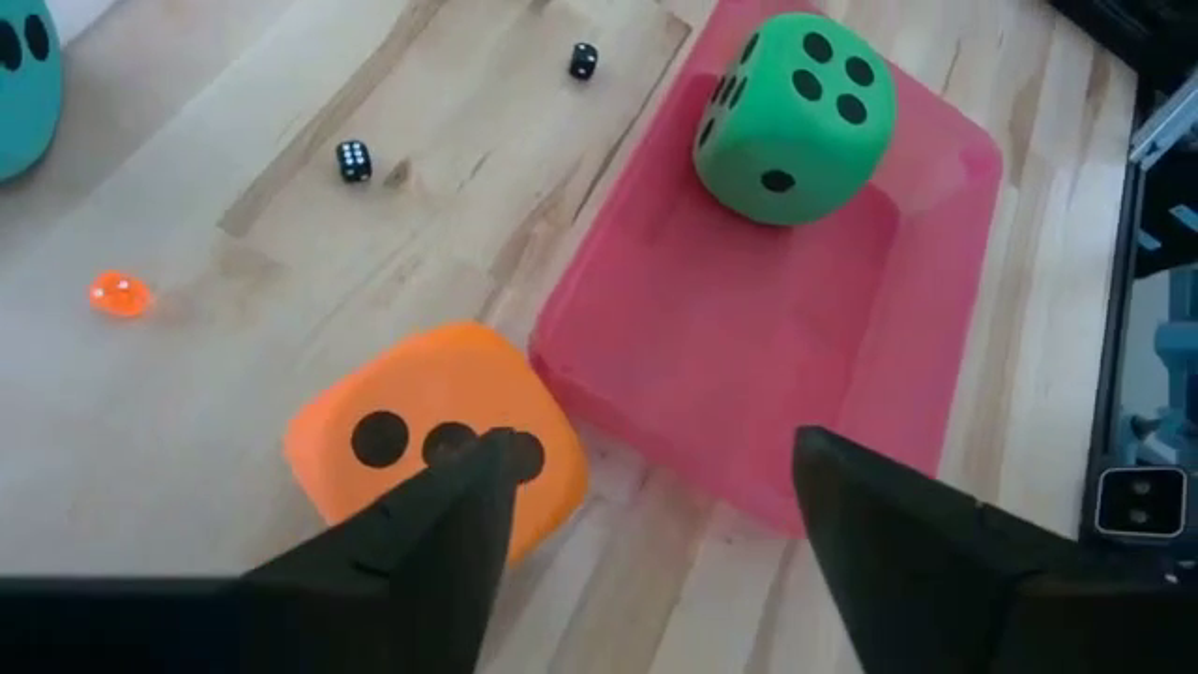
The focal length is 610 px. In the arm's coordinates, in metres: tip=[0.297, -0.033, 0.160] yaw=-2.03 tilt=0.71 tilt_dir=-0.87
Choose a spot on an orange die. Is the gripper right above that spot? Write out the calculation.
Orange die: pixel (452, 386)
Spot straight below the gripper: (541, 482)
Offset right in the image ≈ -0.030 m
Offset up in the image ≈ 0.030 m
Image right, in the arm's axes = (cos(yaw), sin(yaw)) = (cos(-2.03), sin(-2.03)) = (-0.443, -0.896)
Image up, in the arm's axes = (-sin(yaw), cos(yaw)) = (0.896, -0.443)
Move = offset right * image right + offset up * image up = -0.030 * (-0.443, -0.896) + 0.030 * (0.896, -0.443) = (0.040, 0.014) m
Target = tip + move = (0.297, -0.033) + (0.040, 0.014) = (0.337, -0.019) m
Distance to move = sqrt(0.040^2 + 0.014^2) = 0.042 m
Lined up (within 0.02 m)? 0.042 >= 0.02, so no
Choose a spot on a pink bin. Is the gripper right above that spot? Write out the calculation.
Pink bin: pixel (730, 330)
Spot straight below the gripper: (541, 482)
Offset right in the image ≈ 0.120 m
Offset up in the image ≈ 0.088 m
Image right, in the arm's axes = (cos(yaw), sin(yaw)) = (cos(-2.03), sin(-2.03)) = (-0.443, -0.896)
Image up, in the arm's axes = (-sin(yaw), cos(yaw)) = (0.896, -0.443)
Move = offset right * image right + offset up * image up = 0.120 * (-0.443, -0.896) + 0.088 * (0.896, -0.443) = (0.026, -0.147) m
Target = tip + move = (0.297, -0.033) + (0.026, -0.147) = (0.323, -0.180) m
Distance to move = sqrt(0.026^2 + (-0.147)^2) = 0.149 m
Lined up (within 0.02 m)? 0.149 >= 0.02, so no
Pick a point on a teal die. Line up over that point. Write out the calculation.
Teal die: pixel (43, 64)
Spot straight below the gripper: (541, 482)
Offset right in the image ≈ -0.193 m
Offset up in the image ≈ 0.161 m
Image right, in the arm's axes = (cos(yaw), sin(yaw)) = (cos(-2.03), sin(-2.03)) = (-0.443, -0.896)
Image up, in the arm's axes = (-sin(yaw), cos(yaw)) = (0.896, -0.443)
Move = offset right * image right + offset up * image up = -0.193 * (-0.443, -0.896) + 0.161 * (0.896, -0.443) = (0.230, 0.102) m
Target = tip + move = (0.297, -0.033) + (0.230, 0.102) = (0.527, 0.069) m
Distance to move = sqrt(0.230^2 + 0.102^2) = 0.252 m
Lined up to begin with (within 0.02 m)? 0.252 >= 0.02, so no
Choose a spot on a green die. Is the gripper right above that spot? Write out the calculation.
Green die: pixel (796, 128)
Spot straight below the gripper: (541, 482)
Offset right in the image ≈ 0.118 m
Offset up in the image ≈ 0.165 m
Image right, in the arm's axes = (cos(yaw), sin(yaw)) = (cos(-2.03), sin(-2.03)) = (-0.443, -0.896)
Image up, in the arm's axes = (-sin(yaw), cos(yaw)) = (0.896, -0.443)
Move = offset right * image right + offset up * image up = 0.118 * (-0.443, -0.896) + 0.165 * (0.896, -0.443) = (0.096, -0.179) m
Target = tip + move = (0.297, -0.033) + (0.096, -0.179) = (0.393, -0.212) m
Distance to move = sqrt(0.096^2 + (-0.179)^2) = 0.203 m
Lined up (within 0.02 m)? 0.203 >= 0.02, so no
